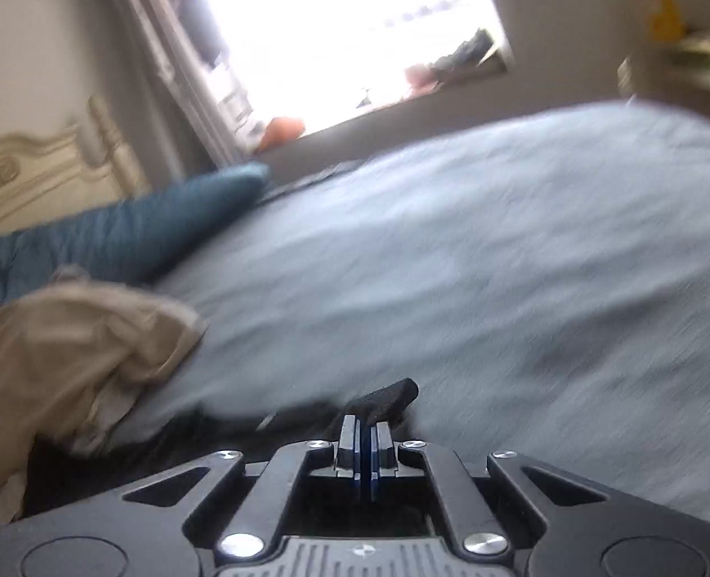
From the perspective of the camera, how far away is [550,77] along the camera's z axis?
1580mm

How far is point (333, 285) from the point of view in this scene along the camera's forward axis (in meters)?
0.567

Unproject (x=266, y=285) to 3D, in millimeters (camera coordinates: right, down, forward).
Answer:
(-145, -6, 677)

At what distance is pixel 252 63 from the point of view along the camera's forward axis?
2374mm

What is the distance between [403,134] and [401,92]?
0.366 m

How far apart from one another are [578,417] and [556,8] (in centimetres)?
192.1

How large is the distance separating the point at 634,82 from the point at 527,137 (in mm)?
592

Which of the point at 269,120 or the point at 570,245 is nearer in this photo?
the point at 570,245

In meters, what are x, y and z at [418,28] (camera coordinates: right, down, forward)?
(0.367, -1.590, 2.164)

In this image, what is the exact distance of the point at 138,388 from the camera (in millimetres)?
537

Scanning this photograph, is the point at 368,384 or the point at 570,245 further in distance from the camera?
the point at 570,245

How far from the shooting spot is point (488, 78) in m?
1.690

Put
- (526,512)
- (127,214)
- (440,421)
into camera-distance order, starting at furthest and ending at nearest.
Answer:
(127,214)
(440,421)
(526,512)

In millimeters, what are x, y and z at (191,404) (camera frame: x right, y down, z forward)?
(-192, 131, 447)

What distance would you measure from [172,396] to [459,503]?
499mm

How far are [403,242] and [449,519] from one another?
1.809 ft

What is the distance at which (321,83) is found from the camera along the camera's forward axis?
2435 mm

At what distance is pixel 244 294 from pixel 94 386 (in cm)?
28.8

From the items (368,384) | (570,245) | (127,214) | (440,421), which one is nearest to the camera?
(440,421)

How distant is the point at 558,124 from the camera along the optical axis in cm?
93.6

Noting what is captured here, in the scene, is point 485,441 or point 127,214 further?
point 127,214

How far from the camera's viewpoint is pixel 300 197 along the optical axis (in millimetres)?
1221

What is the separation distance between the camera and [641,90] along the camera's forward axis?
1.015 meters
